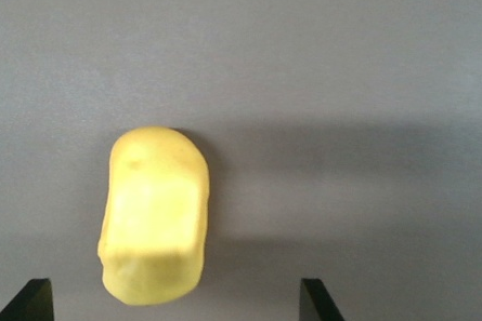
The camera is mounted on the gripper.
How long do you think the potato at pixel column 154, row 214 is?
8.2 centimetres
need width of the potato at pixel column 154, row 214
4.8 centimetres
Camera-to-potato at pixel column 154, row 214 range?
18.8 centimetres
